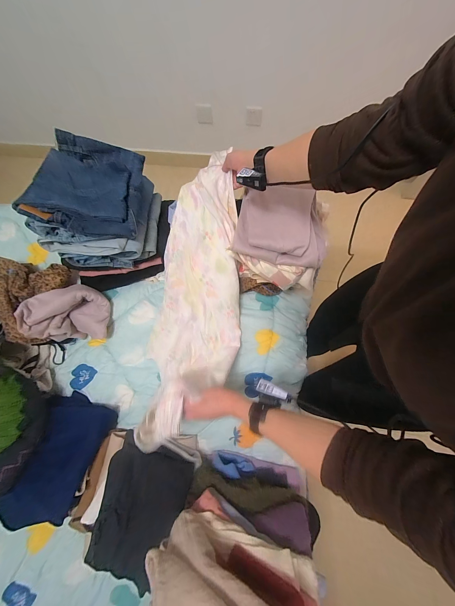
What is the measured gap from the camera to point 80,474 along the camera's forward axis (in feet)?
1.915

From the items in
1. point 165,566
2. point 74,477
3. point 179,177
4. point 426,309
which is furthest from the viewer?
point 179,177

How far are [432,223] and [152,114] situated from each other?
4.803ft

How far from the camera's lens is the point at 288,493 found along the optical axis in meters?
0.568

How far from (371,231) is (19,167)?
2532mm

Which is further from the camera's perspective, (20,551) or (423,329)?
(20,551)

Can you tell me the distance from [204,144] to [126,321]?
1251 mm

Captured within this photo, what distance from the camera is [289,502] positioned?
1.797ft

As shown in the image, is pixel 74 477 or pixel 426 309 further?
pixel 74 477

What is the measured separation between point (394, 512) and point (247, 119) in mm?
1566

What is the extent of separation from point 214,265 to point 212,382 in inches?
13.50

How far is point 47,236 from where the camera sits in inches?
24.43

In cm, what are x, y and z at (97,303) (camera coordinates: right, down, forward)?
(-43.5, 0.1, 73.7)

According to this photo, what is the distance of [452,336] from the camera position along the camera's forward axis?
18.0cm

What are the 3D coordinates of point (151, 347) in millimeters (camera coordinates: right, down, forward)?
(-245, 142, 708)

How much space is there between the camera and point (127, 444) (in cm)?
59.5

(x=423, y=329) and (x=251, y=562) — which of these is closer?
(x=423, y=329)

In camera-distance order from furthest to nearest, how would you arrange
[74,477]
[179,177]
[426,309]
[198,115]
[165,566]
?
[179,177]
[198,115]
[74,477]
[165,566]
[426,309]

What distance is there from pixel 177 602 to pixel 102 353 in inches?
23.84

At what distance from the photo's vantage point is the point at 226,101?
111.0 cm

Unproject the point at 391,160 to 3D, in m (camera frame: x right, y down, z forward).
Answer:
(0.191, -0.167, 0.257)

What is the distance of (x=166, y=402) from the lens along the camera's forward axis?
455mm

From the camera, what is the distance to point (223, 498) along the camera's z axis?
51.0cm
